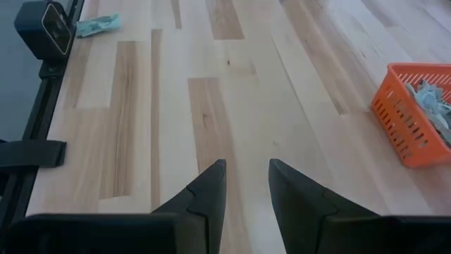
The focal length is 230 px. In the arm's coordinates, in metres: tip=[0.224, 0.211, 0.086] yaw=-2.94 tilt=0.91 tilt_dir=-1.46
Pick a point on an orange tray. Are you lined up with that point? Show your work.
Orange tray: pixel (423, 151)
Going straight down, the gripper lands at: (224, 213)
Gap right in the picture ~ 0.190 m
Gap up in the picture ~ 0.054 m
Picture right, in the arm's axes = (cos(yaw), sin(yaw)) = (cos(-2.94), sin(-2.94)) = (-0.980, -0.200)
Picture up, in the arm's axes = (-sin(yaw), cos(yaw)) = (0.200, -0.980)
Move = gap right * picture right + gap up * picture up = 0.190 * (-0.980, -0.200) + 0.054 * (0.200, -0.980) = (-0.175, -0.091) m
Target = tip + move = (0.224, 0.211) + (-0.175, -0.091) = (0.049, 0.120) m
Distance to move = sqrt((-0.175)**2 + (-0.091)**2) = 0.197 m
Lined up (within 0.02 m)? 0.197 >= 0.02, so no
